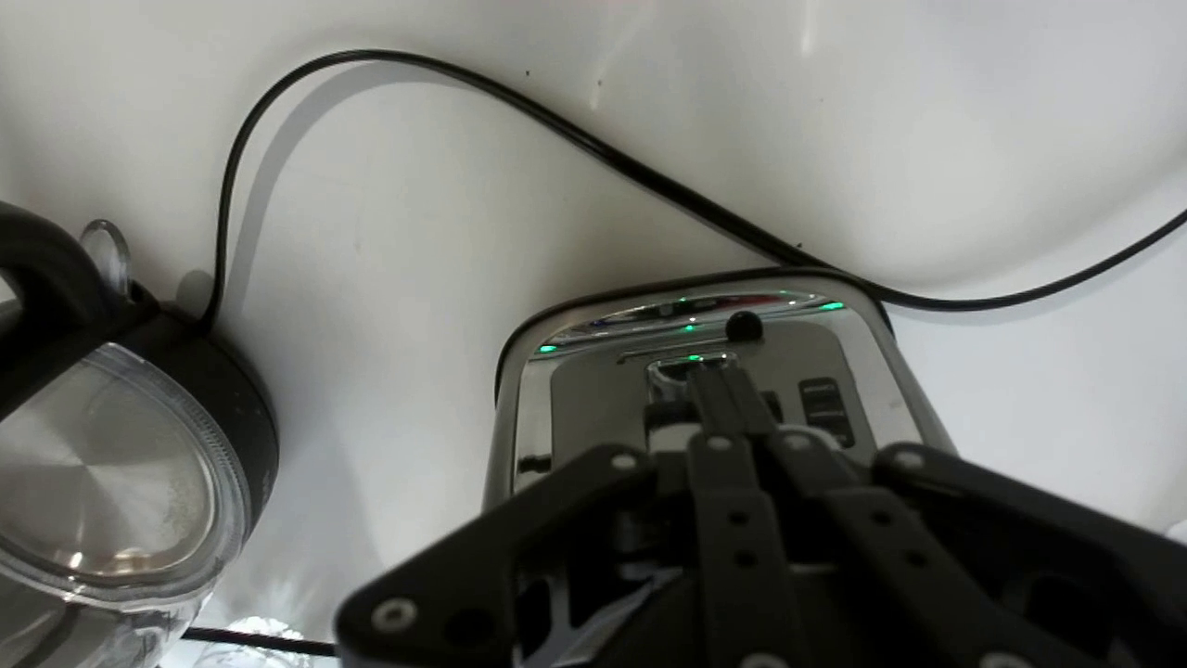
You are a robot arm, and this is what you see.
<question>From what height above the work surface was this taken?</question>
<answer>28.7 centimetres</answer>
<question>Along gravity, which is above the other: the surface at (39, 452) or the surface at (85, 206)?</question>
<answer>the surface at (39, 452)</answer>
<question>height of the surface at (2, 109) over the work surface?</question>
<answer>0.0 centimetres</answer>
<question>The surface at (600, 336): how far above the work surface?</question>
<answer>4.5 centimetres</answer>
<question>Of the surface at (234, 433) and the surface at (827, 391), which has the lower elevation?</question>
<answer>the surface at (234, 433)</answer>
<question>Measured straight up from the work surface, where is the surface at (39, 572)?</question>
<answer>6.4 centimetres</answer>
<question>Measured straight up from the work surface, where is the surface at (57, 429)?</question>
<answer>5.3 centimetres</answer>
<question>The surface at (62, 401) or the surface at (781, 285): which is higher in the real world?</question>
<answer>the surface at (62, 401)</answer>
